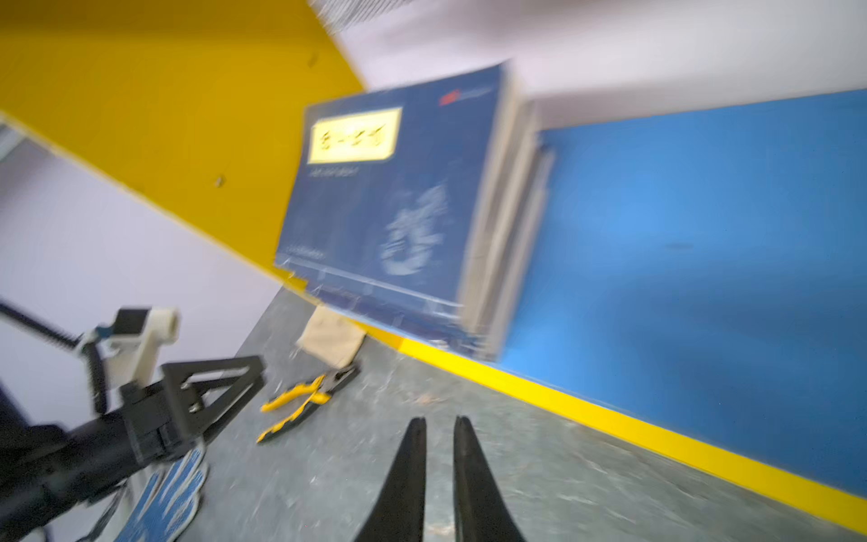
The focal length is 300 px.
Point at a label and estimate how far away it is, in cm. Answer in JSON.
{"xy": [350, 138], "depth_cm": 22.5}
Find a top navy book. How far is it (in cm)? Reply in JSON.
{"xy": [398, 153], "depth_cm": 19.7}
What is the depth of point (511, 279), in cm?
18.0
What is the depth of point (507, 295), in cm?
17.9
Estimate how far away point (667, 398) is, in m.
0.15
